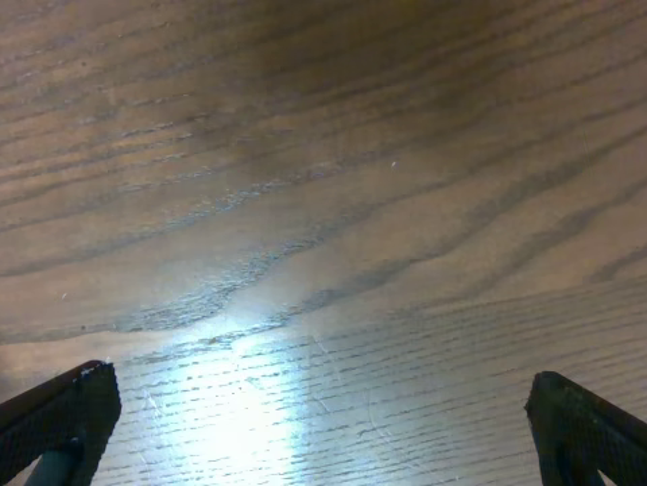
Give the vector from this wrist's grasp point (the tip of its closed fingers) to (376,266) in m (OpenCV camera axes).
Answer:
(0.022, -0.025, 0.076)

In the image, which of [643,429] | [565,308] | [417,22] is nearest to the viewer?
[643,429]

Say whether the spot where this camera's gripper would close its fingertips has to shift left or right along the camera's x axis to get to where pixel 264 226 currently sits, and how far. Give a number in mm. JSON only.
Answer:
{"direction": "left", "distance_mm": 22}

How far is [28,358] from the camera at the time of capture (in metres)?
0.18

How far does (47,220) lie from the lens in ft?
0.55

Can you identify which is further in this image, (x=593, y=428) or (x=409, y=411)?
(x=409, y=411)

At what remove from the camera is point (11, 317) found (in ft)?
0.58

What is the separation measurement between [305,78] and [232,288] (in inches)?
3.31

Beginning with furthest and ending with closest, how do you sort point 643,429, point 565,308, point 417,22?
point 565,308, point 417,22, point 643,429

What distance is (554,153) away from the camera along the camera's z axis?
162 millimetres

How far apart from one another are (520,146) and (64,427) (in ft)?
0.53

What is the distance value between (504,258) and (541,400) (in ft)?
0.28

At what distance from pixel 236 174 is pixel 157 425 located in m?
0.11

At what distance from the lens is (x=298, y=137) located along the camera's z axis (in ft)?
0.53

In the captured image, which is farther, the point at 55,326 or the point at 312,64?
the point at 55,326

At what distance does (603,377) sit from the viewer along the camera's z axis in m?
0.18

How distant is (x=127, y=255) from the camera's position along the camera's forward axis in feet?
0.56

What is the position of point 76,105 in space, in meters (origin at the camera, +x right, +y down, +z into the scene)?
(-0.092, -0.051, 0.160)

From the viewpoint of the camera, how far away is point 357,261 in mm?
171

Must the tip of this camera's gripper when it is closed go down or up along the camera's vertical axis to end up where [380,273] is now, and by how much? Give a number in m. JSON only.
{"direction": "up", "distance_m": 0.023}

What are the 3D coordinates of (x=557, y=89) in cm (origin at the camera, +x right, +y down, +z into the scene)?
(8.4, -5.5, 15.7)

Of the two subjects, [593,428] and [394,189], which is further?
[394,189]

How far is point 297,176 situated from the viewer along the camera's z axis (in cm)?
16.4

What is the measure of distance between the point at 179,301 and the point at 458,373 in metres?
0.12

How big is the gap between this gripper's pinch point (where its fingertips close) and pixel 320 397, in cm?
9.3

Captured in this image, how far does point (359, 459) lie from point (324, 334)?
0.196 ft

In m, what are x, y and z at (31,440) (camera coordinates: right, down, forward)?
(-0.047, 0.032, 0.070)
